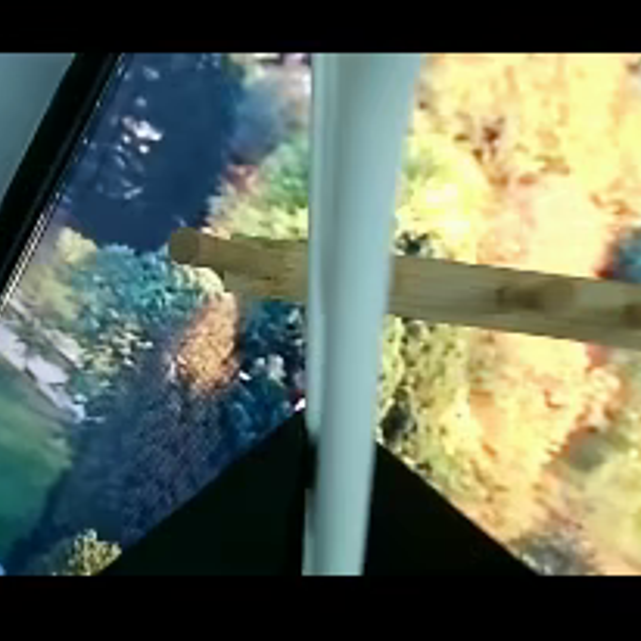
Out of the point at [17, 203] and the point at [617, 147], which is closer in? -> point at [617, 147]
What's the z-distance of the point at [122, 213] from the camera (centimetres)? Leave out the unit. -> 27.6
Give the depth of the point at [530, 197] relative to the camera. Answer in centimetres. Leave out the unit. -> 25.1
